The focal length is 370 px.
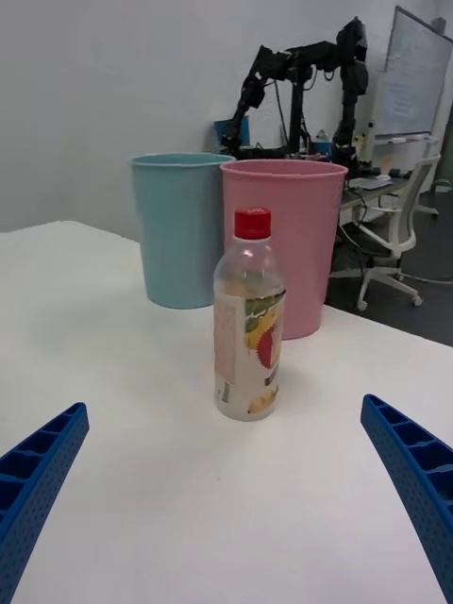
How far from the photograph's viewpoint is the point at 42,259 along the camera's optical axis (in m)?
0.80

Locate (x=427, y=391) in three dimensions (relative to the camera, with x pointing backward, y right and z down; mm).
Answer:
(-417, 233, 98)

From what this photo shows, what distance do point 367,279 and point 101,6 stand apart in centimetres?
202.1

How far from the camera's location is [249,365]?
348 mm

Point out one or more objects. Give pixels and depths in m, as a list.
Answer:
- pink bin (288, 241): 0.445 m
- bottle (247, 316): 0.325 m

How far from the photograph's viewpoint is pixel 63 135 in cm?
150.1

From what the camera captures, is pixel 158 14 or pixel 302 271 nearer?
pixel 302 271

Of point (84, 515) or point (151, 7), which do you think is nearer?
point (84, 515)

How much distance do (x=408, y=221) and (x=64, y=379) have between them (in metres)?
2.38

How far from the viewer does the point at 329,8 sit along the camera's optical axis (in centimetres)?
256.3

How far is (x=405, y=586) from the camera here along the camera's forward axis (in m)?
0.24

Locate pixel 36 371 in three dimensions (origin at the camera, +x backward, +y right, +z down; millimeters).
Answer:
(-449, -227, 81)

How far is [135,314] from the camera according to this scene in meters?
0.58

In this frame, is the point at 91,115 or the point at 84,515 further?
the point at 91,115

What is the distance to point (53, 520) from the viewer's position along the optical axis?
0.924 feet

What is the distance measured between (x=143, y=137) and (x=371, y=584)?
189.6 cm

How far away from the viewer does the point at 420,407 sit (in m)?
0.39

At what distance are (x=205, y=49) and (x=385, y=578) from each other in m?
2.23
